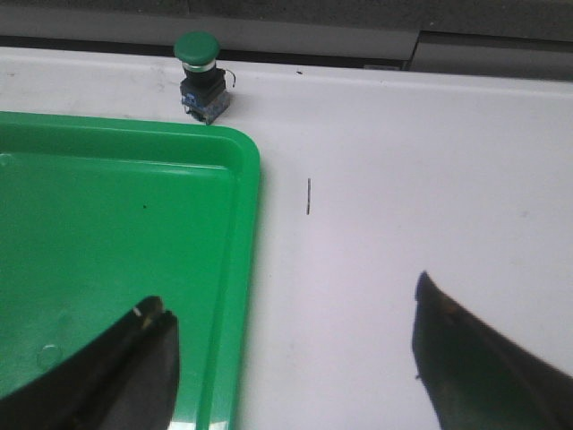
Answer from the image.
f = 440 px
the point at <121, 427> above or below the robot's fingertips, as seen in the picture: below
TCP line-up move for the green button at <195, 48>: left: 0.078 metres and up: 0.063 metres
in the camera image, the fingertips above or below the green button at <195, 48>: below
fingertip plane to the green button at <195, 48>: 0.290 metres
